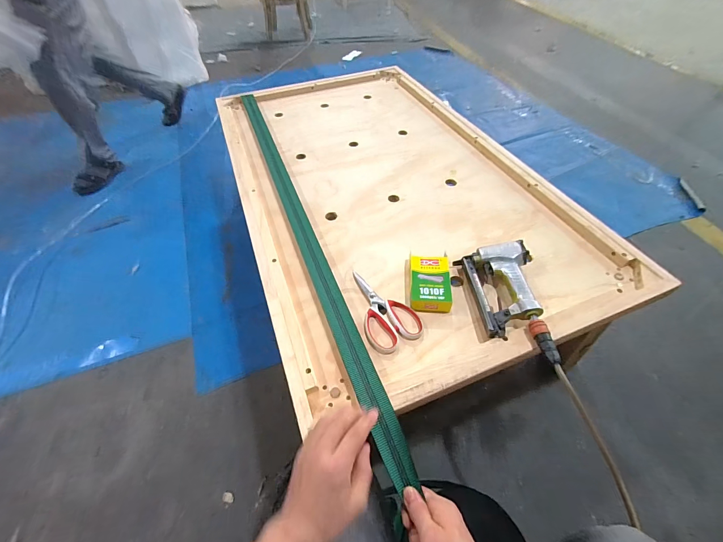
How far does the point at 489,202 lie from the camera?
2.630 ft

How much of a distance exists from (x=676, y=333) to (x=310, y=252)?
1.089 m

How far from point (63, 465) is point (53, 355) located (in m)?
0.373

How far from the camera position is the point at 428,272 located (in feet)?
2.041

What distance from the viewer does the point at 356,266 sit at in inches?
27.04

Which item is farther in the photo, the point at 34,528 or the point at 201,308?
the point at 201,308

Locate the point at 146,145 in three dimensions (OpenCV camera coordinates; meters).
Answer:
(-1.128, -0.660, 1.692)

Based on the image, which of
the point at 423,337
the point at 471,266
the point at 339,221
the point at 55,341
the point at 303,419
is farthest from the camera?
the point at 55,341

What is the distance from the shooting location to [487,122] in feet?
6.030

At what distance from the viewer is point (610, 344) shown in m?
0.959

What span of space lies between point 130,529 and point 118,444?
7.93 inches

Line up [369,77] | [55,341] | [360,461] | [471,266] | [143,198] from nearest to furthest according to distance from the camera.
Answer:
[360,461], [471,266], [55,341], [369,77], [143,198]

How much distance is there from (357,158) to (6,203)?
1.571 meters

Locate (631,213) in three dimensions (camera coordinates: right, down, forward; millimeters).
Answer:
(1078, -230, 1284)

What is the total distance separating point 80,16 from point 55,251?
901 mm

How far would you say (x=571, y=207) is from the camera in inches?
29.76

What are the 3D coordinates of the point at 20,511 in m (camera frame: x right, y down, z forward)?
(-0.755, 0.533, 0.715)

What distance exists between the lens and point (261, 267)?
0.658 meters

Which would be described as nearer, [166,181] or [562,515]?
[562,515]

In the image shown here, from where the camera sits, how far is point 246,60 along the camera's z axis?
2.357 metres

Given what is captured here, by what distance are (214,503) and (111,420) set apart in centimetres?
36.9

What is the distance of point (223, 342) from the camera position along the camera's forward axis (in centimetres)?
95.5
